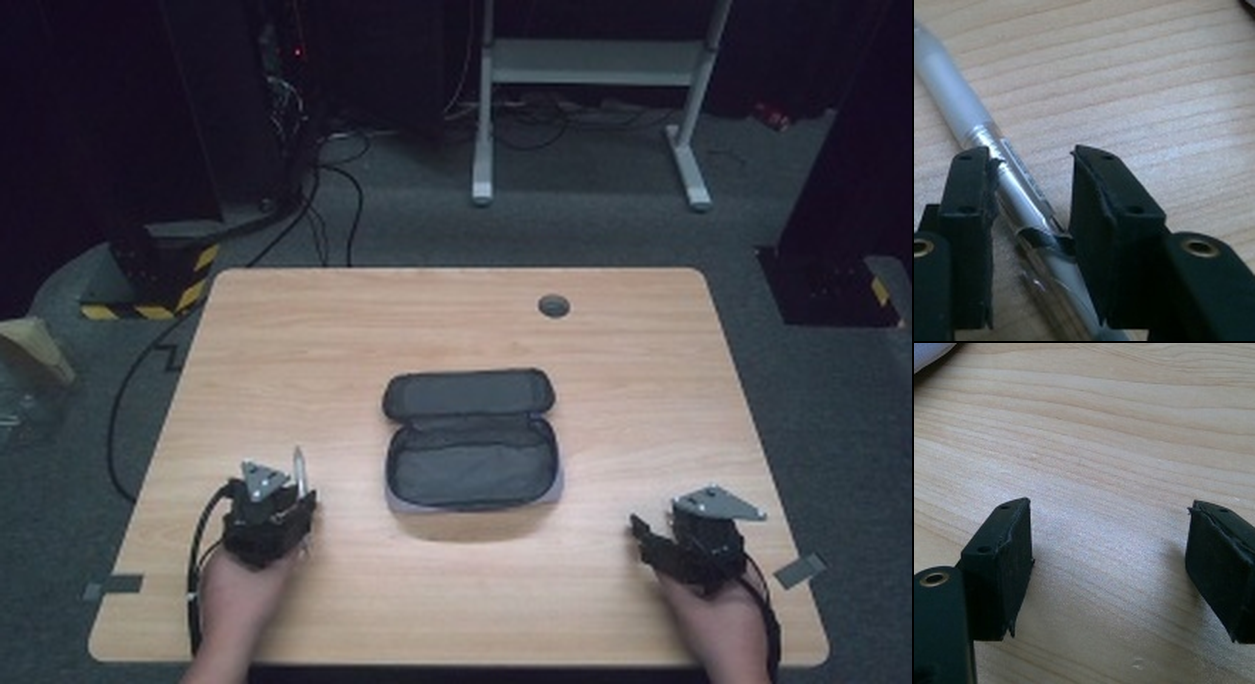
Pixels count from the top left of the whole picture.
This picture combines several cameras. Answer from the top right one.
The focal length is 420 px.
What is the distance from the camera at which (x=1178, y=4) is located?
0.165 meters

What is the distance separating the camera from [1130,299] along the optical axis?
0.077 meters

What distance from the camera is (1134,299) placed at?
7.7 cm

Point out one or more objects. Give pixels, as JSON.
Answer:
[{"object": "clear pen", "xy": [955, 89]}]

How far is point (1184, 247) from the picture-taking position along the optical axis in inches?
2.83

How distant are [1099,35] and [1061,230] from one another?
82mm

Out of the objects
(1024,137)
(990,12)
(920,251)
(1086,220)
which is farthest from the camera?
(990,12)

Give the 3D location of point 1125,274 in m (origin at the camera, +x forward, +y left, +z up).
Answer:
(0.076, -0.006, -0.018)

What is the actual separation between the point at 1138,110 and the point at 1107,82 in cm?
1.4

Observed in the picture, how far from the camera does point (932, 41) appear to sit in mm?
125

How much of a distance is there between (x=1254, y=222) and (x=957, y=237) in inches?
3.53

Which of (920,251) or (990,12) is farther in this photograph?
(990,12)

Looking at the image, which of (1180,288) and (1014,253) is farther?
(1014,253)

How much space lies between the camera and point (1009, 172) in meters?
0.096

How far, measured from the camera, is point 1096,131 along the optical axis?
132 millimetres

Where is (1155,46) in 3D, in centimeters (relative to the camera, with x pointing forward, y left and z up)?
(15.3, -2.4, 4.3)

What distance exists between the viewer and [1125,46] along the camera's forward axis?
150 mm

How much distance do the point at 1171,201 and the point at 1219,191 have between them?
0.015 meters
